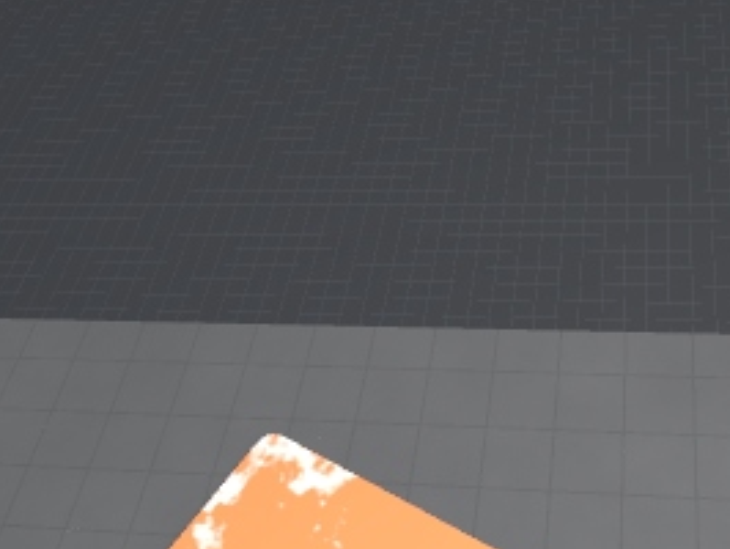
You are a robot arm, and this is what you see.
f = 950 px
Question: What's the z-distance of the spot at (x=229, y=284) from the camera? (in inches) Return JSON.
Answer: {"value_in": 66.3}

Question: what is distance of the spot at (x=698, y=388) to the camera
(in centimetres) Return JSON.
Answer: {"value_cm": 46.2}

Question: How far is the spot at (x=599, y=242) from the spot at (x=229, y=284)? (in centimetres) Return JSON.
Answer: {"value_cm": 63.8}

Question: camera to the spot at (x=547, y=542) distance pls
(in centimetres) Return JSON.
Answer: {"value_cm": 42.6}

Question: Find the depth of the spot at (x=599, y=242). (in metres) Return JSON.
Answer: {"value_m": 1.578}

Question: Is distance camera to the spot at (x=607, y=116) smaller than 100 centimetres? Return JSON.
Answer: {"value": false}

